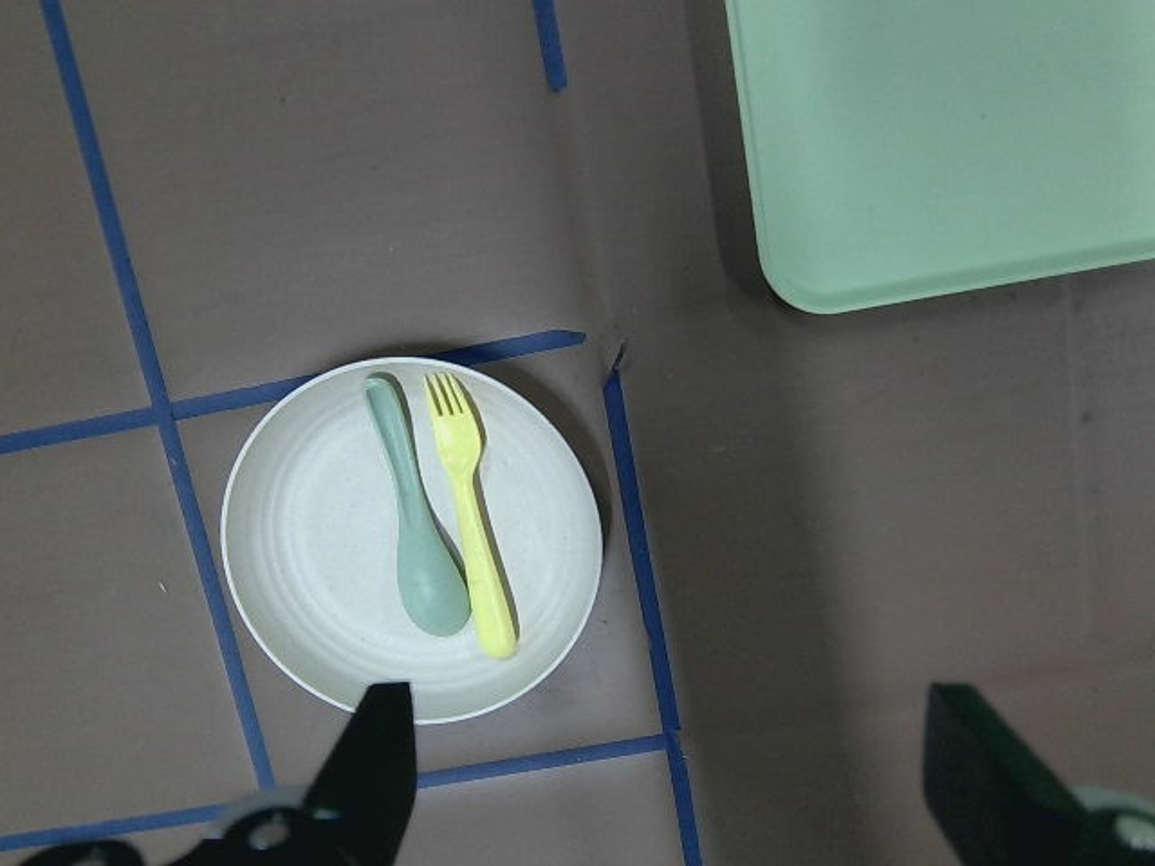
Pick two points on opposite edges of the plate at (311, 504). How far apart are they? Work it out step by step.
Physical span ≈ 20.0 cm
Opposite edges: (224, 503), (598, 574)
Span in the image = √((598 − 224)² + (574 − 503)²) = 381 px
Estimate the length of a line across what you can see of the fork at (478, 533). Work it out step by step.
Physical span ≈ 16.0 cm
Opposite edges: (444, 374), (506, 657)
Span in the image = √((506 − 444)² + (657 − 374)²) = 290 px
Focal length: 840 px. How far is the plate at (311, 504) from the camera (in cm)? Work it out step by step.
Distance = focal length × physical span ÷ span in the image = 840 × 20.0 ÷ 381 = 44.1 cm
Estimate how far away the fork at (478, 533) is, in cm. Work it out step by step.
Distance = focal length × physical span ÷ span in the image = 840 × 16.0 ÷ 290 = 46.3 cm
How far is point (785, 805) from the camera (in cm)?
49.9
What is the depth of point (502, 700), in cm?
45.9
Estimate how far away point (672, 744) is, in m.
0.492
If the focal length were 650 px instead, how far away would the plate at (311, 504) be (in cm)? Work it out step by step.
Distance = focal length × physical span ÷ span in the image = 650 × 20.0 ÷ 381 = 34.1 cm
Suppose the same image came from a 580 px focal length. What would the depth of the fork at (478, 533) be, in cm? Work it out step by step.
Distance = focal length × physical span ÷ span in the image = 580 × 16.0 ÷ 290 = 32.0 cm
